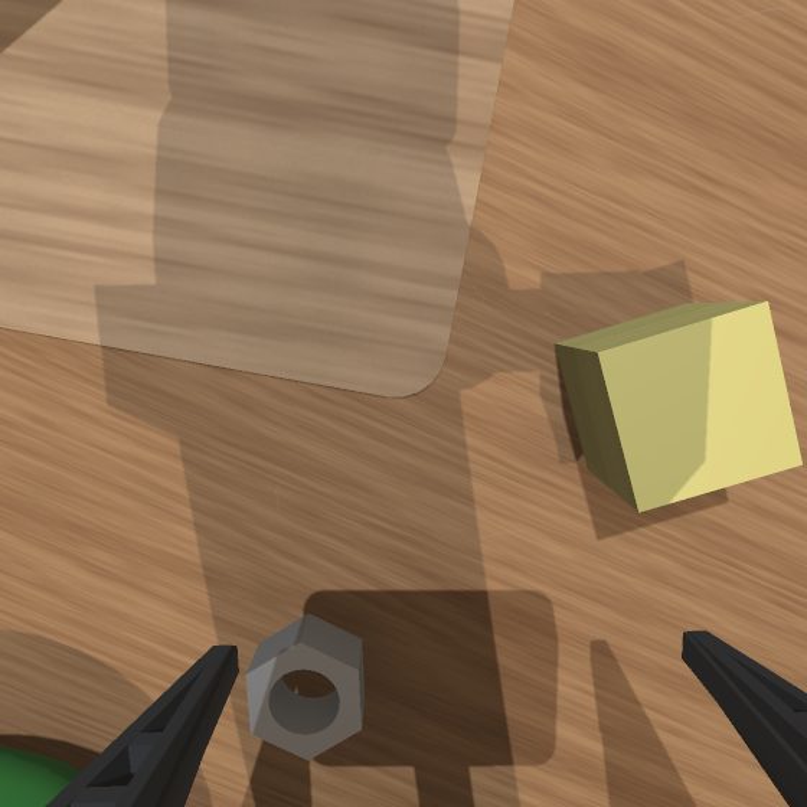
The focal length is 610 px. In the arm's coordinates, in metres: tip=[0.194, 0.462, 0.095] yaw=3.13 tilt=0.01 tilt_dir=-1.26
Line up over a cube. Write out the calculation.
Cube: pixel (680, 401)
Going straight down, the gripper lands at: (436, 520)
Error right in the image ≈ 0.055 m
Error up in the image ≈ 0.041 m
Image right, in the arm's axes = (cos(yaw), sin(yaw)) = (cos(3.13), sin(3.13)) = (-1.000, 0.012)
Image up, in the arm's axes = (-sin(yaw), cos(yaw)) = (-0.012, -1.000)
Move = error right × image right + error up × image up = 0.055 × (-1.000, 0.012) + 0.041 × (-0.012, -1.000) = (-0.055, -0.040) m
Goal = tip + move = (0.194, 0.462) + (-0.055, -0.040) = (0.139, 0.422) m
Distance to move = √((-0.055)² + (-0.040)²) = 0.068 m
Lined up to begin with (within 0.02 m)? 0.068 ≥ 0.02, so no
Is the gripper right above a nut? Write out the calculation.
Nut: pixel (294, 711)
Going straight down, the gripper lands at: (436, 520)
Error right in the image ≈ -0.044 m
Error up in the image ≈ -0.057 m
Image right, in the arm's axes = (cos(yaw), sin(yaw)) = (cos(3.13), sin(3.13)) = (-1.000, 0.012)
Image up, in the arm's axes = (-sin(yaw), cos(yaw)) = (-0.012, -1.000)
Move = error right × image right + error up × image up = -0.044 × (-1.000, 0.012) + (-0.057) × (-0.012, -1.000) = (0.045, 0.056) m
Goal = tip + move = (0.194, 0.462) + (0.045, 0.056) = (0.239, 0.518) m
Distance to move = √(0.045² + 0.056²) = 0.072 m
Lined up (within 0.02 m)? 0.072 ≥ 0.02, so no
